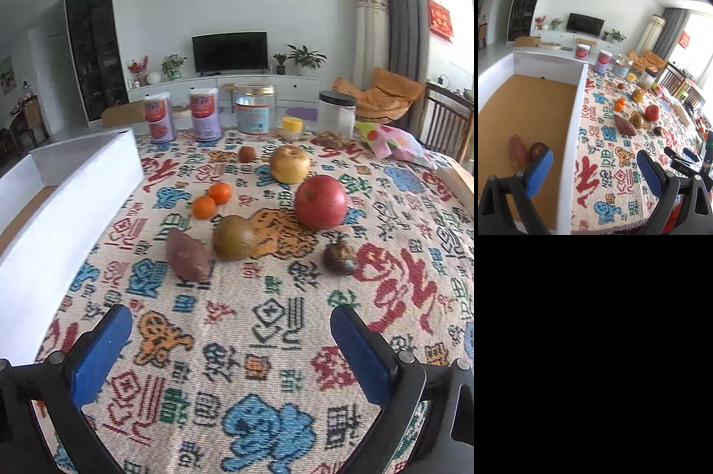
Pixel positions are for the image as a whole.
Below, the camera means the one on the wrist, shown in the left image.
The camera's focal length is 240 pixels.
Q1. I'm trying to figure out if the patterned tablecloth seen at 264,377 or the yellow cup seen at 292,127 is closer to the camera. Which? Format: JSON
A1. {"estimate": "patterned tablecloth"}

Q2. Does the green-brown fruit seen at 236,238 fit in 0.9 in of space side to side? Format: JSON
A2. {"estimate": false}

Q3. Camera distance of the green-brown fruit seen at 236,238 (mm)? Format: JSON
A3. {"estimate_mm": 237}

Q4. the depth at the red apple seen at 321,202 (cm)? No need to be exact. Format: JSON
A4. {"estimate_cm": 25}

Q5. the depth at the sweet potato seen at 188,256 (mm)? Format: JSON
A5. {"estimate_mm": 224}

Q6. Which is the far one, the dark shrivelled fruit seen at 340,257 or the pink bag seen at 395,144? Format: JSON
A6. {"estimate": "pink bag"}

